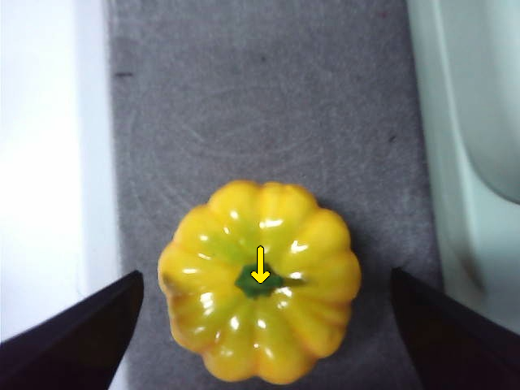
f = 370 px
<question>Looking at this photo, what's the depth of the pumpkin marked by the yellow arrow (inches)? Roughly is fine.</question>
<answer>5 inches</answer>
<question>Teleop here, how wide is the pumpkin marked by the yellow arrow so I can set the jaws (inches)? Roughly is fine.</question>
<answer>3 inches</answer>
